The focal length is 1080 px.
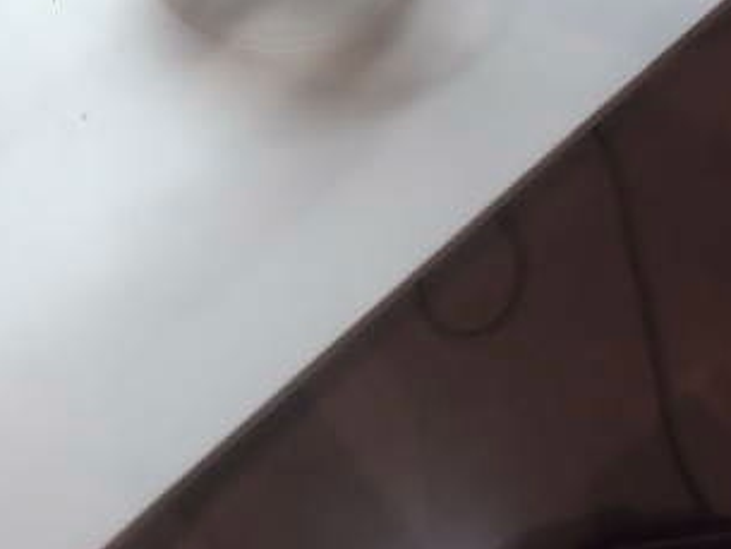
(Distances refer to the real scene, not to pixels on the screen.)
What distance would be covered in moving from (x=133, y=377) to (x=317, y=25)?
0.184 meters

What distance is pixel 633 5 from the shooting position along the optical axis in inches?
20.48

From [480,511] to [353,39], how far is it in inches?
29.91

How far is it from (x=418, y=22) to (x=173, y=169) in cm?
13.4

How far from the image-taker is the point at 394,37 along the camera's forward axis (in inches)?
19.84

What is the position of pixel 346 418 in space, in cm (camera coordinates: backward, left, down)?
(-117.6, 2.1, 15.3)

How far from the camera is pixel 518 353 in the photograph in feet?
3.992

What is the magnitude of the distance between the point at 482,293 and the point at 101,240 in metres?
0.809

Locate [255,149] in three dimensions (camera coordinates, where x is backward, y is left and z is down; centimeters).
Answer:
(-48.1, 4.9, -5.6)

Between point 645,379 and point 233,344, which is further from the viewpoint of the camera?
point 645,379

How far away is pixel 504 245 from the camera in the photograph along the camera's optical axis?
125.1 cm

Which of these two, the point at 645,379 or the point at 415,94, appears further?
the point at 645,379

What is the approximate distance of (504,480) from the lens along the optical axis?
1.176 meters

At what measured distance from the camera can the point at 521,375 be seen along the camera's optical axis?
3.969 ft

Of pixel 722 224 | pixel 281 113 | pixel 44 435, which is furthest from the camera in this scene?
pixel 722 224

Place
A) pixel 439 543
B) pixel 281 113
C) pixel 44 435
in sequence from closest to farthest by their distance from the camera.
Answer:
pixel 44 435
pixel 281 113
pixel 439 543

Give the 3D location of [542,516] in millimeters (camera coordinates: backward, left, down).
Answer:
(-1170, -180, 248)

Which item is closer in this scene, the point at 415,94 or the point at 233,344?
the point at 233,344

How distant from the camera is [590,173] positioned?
1.287m

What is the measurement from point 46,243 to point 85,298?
31 millimetres

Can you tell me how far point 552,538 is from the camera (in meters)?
1.164

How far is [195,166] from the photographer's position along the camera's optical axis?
0.475 m

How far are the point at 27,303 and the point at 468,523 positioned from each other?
0.789m
